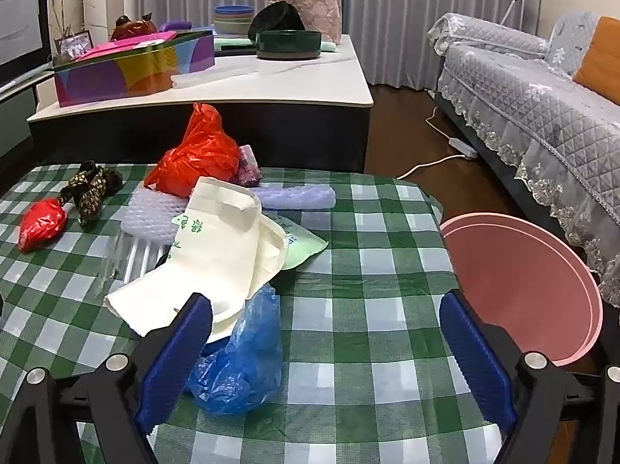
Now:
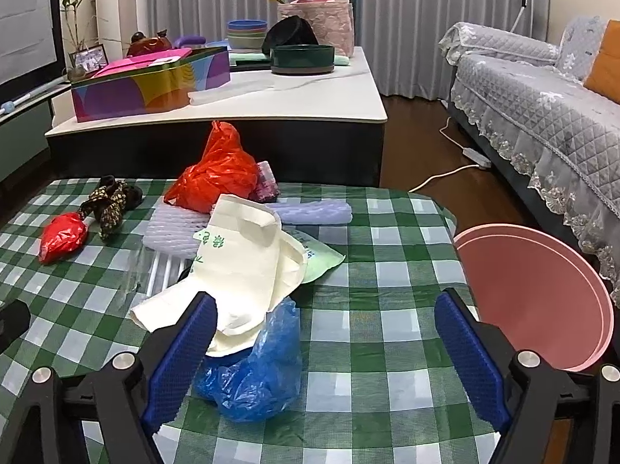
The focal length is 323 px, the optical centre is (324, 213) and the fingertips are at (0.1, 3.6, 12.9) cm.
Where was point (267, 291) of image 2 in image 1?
[246, 277]
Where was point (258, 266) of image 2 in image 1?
[237, 251]
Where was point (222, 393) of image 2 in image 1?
[199, 385]
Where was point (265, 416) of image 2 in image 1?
[244, 408]
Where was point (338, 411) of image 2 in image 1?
[321, 403]
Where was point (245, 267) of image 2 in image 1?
[223, 252]
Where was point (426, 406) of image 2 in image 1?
[413, 399]
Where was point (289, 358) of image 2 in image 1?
[269, 348]
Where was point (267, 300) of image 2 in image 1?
[246, 287]
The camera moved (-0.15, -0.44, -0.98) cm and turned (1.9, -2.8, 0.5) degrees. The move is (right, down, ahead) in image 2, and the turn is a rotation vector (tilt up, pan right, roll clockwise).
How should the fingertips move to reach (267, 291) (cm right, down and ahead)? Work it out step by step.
In image 1: (246, 277)
Lens distortion: small
Corrected for the turn = (246, 277) rotated by (-1.9, 2.8, -0.5) degrees = (263, 288)
Parallax in x = 263 - 267 = -4 px, too small to triangulate
Depth by eye ≈ 22.9 cm
Right of the camera ≈ -4.2 cm
Down from the camera ≈ 5.7 cm
Offset = (right, down, depth) - fingertips = (-4.2, 5.7, 22.9) - (0.1, 3.6, 12.9) = (-4.3, 2.1, 10.0) cm
Between the fingers? no
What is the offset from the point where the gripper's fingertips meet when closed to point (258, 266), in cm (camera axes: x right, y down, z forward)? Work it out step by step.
In image 1: (237, 251)
Lens distortion: small
Corrected for the turn = (237, 251) rotated by (-1.9, 2.8, -0.5) degrees = (254, 262)
Parallax in x = 254 - 258 = -4 px, too small to triangulate
Depth by eye ≈ 24.1 cm
Right of the camera ≈ -5.1 cm
Down from the camera ≈ 4.1 cm
Offset = (right, down, depth) - fingertips = (-5.1, 4.1, 24.1) - (0.1, 3.6, 12.9) = (-5.2, 0.5, 11.2) cm
Between the fingers? no
